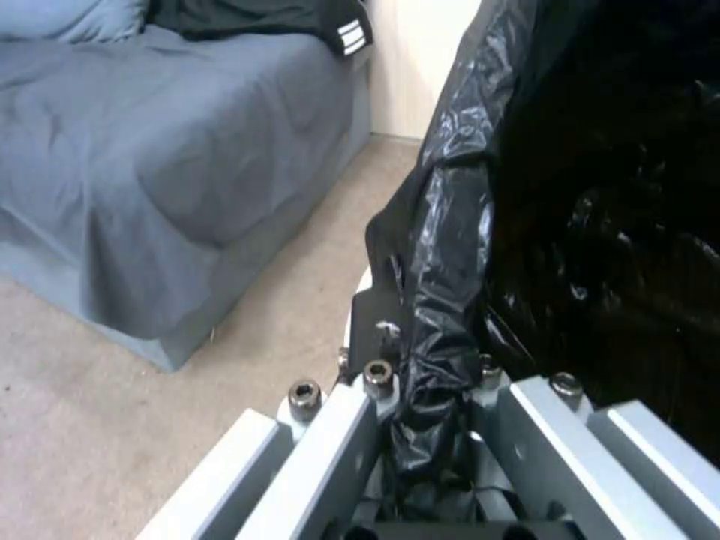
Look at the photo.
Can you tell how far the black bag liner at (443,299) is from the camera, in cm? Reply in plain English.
The depth of the black bag liner at (443,299) is 10.0 cm.
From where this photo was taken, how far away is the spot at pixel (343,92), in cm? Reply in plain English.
In camera coordinates, the spot at pixel (343,92) has a depth of 85.4 cm.
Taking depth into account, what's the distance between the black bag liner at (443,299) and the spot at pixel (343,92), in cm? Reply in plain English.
As the crow flies, the black bag liner at (443,299) to the spot at pixel (343,92) is 82.1 cm.
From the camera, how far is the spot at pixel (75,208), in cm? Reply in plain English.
The spot at pixel (75,208) is at a depth of 44.5 cm.
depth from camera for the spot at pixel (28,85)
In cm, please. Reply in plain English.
The distance from the camera to the spot at pixel (28,85) is 69.2 cm.
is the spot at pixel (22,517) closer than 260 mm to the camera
no
